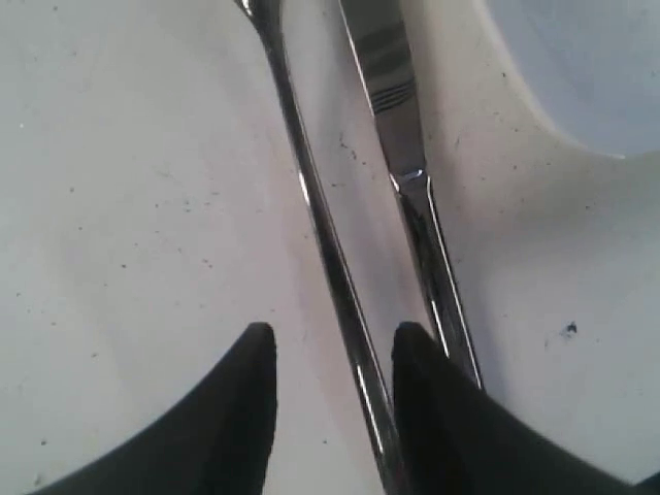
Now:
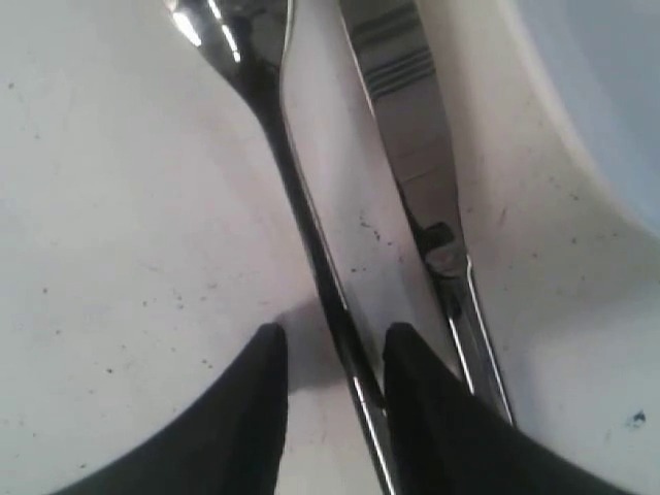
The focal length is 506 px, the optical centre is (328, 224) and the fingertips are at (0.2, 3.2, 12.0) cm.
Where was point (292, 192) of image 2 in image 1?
[289, 119]
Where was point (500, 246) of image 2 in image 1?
[455, 170]
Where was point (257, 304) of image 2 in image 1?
[253, 211]
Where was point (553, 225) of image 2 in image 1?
[498, 153]
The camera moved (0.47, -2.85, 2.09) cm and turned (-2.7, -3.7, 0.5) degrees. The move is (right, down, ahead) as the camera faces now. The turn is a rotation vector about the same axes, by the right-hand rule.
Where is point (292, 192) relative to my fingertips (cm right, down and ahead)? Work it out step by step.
Match in image 1: (289, 119)
Lens distortion: small
Without the rotation = (289, 119) rotated by (2.7, 3.7, -0.5) degrees = (320, 94)
Parallax in y = 94 - 192 = -98 px
Pixels from centre = 94 - 224 = -130 px
Depth = (focal length * move down - pixels from centre * move ahead) / parallax = (506 * (-2.85) - (-130) * 2.09) / (-98) = (-1442.1 - (-271.7)) / (-98) = -1170.4 / (-98) = 11.9 cm
Right of the camera = (x - centre x) * depth / focal length = (292 - 328) * 11.9 / 506 = -0.8 cm
Down from the camera = (y - centre y) * depth / focal length = (192 - 224) * 11.9 / 506 = -0.8 cm
From the fingertips = (right, down, depth) - fingertips = (-0.8, -0.8, 11.9) - (0.2, 3.2, 12.0) = (-1.0, -4.0, -0.1) cm
Would the fingertips close on that exact spot? no
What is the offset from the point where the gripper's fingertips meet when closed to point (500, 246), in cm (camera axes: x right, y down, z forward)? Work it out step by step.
Match in image 1: (455, 170)
Lens distortion: small
Without the rotation = (455, 170) rotated by (2.7, 3.7, -0.5) degrees = (491, 143)
Parallax in y = 143 - 246 = -103 px
Pixels from centre = 143 - 224 = -81 px
Depth = (focal length * move down - pixels from centre * move ahead) / parallax = (506 * (-2.85) - (-81) * 2.09) / (-103) = (-1442.1 - (-169.29)) / (-103) = -1272.81 / (-103) = 12.4 cm
Right of the camera = (x - centre x) * depth / focal length = (500 - 328) * 12.4 / 506 = 4.2 cm
Down from the camera = (y - centre y) * depth / focal length = (246 - 224) * 12.4 / 506 = 0.5 cm
From the fingertips = (right, down, depth) - fingertips = (4.2, 0.5, 12.4) - (0.2, 3.2, 12.0) = (4.0, -2.7, 0.4) cm
Would the fingertips close on that exact spot? no
